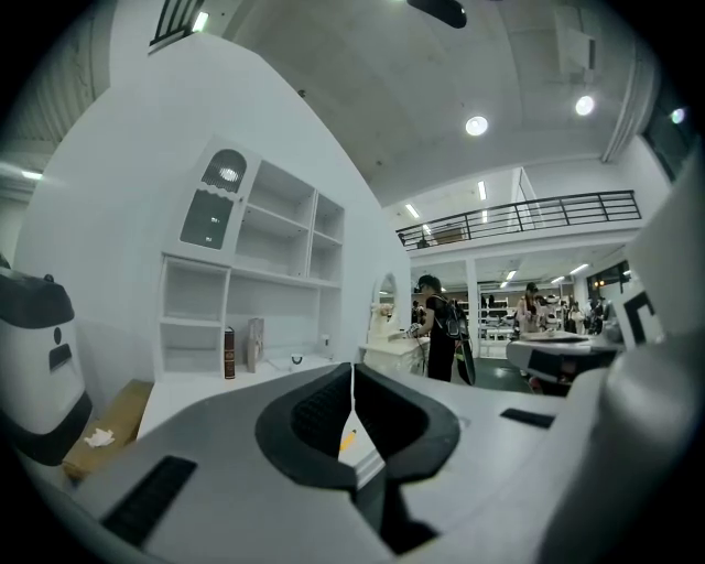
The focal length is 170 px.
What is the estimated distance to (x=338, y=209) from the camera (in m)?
1.269

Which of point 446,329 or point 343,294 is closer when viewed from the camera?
point 343,294

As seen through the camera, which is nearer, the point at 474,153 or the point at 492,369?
the point at 492,369

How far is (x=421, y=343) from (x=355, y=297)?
0.928 meters

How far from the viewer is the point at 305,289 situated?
1.230 m

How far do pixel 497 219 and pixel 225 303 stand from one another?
566.2cm

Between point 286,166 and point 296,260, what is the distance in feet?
2.589

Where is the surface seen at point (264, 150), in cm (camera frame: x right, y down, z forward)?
(-64.1, -97.2, 95.0)

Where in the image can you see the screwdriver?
[347,441]

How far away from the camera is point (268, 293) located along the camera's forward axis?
100.0 centimetres

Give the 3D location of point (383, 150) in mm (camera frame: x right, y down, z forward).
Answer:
(991, -4109, 4330)

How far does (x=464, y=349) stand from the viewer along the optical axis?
1344mm

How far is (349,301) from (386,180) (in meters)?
5.505

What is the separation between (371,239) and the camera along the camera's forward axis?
1979 millimetres

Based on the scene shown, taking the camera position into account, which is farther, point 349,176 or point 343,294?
point 349,176

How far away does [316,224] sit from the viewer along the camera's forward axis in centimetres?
132.6

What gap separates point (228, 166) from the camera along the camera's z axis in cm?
61.1

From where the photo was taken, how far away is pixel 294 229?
98.3 cm
